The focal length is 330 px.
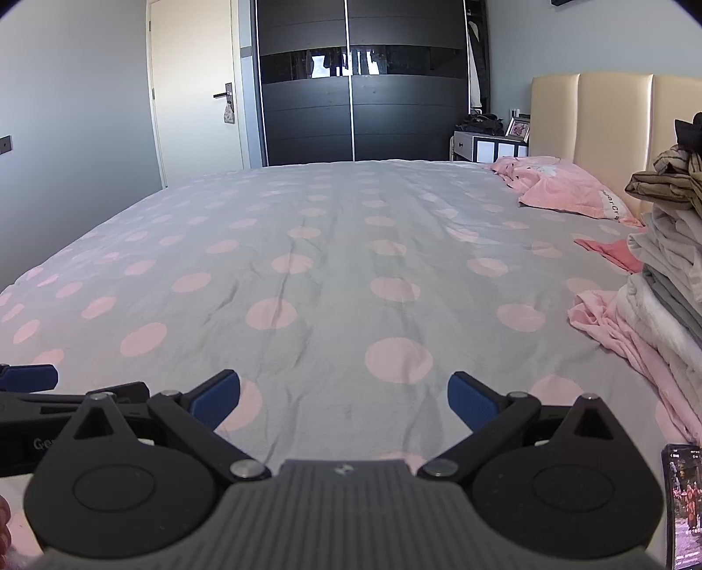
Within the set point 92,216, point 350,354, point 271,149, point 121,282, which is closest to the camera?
point 350,354

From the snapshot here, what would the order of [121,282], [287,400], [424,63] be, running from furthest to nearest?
[424,63], [121,282], [287,400]

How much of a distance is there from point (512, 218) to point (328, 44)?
1.943 metres

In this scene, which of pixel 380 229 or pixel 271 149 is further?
pixel 271 149

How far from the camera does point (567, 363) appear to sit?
0.298 m

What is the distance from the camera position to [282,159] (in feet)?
7.283

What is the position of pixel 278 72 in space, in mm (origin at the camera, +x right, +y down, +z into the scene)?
(-497, -1576, 1879)

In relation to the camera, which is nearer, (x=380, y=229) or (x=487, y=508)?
(x=487, y=508)

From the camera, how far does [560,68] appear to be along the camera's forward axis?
101.3 cm

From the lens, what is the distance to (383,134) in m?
2.080

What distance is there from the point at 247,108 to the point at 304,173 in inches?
50.02

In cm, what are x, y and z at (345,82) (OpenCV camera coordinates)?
(-2.5, -146.5, 191.1)

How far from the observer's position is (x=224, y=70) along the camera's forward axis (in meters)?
1.803

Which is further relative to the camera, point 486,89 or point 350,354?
point 486,89

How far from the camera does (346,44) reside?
1.759m

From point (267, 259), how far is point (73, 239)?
1.673 meters

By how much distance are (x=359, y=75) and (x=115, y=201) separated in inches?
73.28

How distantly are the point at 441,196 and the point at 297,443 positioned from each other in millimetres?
801

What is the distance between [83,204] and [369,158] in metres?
1.936

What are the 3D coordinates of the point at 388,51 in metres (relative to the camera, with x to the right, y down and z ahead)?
(0.271, -1.672, 1.772)

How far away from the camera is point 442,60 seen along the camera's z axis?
5.815ft

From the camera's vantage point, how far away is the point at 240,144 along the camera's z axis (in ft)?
6.897

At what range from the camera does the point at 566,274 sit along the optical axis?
1.535 feet
